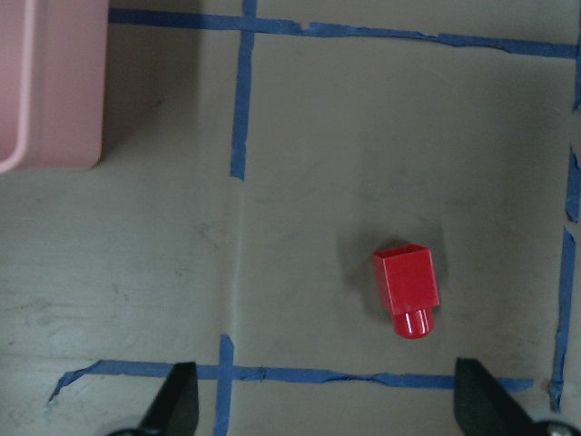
Say how far the table at [406, 288] is from the point at [3, 389]. Reply in plain English.
Answer:
roughly 28 centimeters
Can you tell how far the table at [406, 288] is from the camera? Reply in plain English.
Answer:
27 centimeters or so.
Let me know the depth of the point at [186, 344]. Reply in plain English.
Answer:
I'd say 29 centimeters.
I need to know: is the point at [566, 31] over 50 centimeters from the camera? Answer yes or no.
Answer:
No
How far back from the lens is the point at [296, 75]? Reply in plain English.
Answer:
Roughly 29 centimeters.
How far from the camera would you say the point at [65, 220] is? Reply in plain English.
Answer:
Approximately 29 centimeters.
Distance of the point at [290, 417] from the lens? Reply in plain English.
Answer:
Approximately 30 centimeters.
